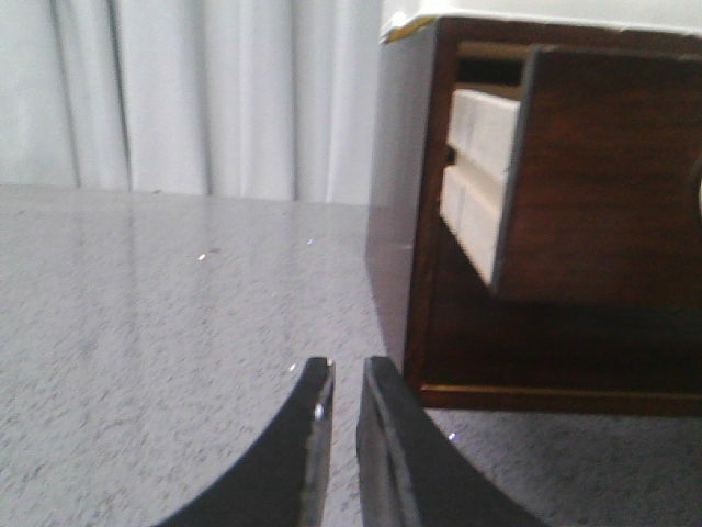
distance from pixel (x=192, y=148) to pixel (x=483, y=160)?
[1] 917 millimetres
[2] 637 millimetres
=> [2] 637 millimetres
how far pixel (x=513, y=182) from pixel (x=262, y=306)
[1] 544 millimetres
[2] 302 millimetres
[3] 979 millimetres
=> [2] 302 millimetres
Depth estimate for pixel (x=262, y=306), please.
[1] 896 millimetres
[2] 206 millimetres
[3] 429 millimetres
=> [3] 429 millimetres
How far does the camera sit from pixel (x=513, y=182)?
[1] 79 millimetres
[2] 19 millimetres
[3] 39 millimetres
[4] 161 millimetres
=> [4] 161 millimetres
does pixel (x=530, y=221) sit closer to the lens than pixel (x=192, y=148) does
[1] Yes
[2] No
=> [1] Yes
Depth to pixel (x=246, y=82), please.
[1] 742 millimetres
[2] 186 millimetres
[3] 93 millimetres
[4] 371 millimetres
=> [1] 742 millimetres
